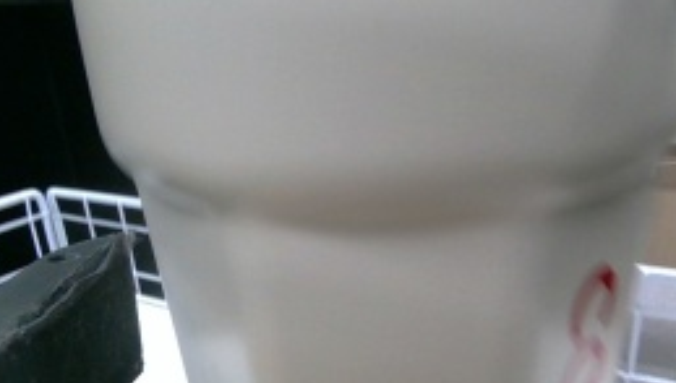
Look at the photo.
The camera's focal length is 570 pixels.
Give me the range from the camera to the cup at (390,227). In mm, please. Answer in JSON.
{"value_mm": 63}

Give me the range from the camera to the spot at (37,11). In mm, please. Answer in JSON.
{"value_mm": 1281}

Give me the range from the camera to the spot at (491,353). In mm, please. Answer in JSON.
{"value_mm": 70}

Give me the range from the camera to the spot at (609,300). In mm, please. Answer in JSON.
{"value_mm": 77}

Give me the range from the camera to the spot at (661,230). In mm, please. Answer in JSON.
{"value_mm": 1329}

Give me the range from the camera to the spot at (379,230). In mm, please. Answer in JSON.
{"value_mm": 63}

